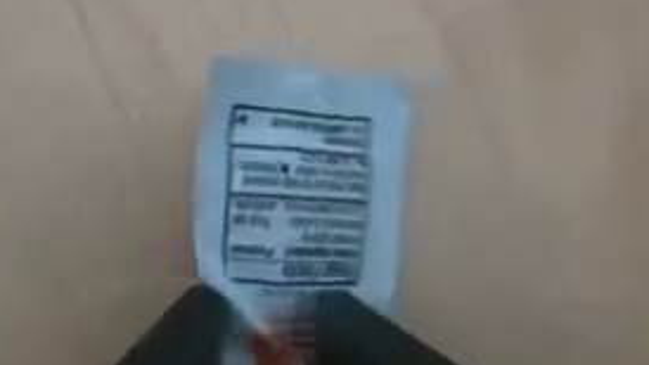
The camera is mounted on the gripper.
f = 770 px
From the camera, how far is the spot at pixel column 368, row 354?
That's 0.087 m.
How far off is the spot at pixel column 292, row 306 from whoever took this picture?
Close to 0.093 m.
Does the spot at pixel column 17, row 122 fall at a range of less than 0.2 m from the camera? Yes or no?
yes
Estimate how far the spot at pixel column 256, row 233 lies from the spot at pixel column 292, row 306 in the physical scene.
Around 0.010 m, point to point.
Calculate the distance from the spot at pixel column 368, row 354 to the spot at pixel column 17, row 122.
approx 0.051 m
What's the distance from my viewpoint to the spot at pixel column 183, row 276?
That's 0.095 m.
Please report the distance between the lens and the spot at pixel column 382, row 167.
Maybe 0.099 m.
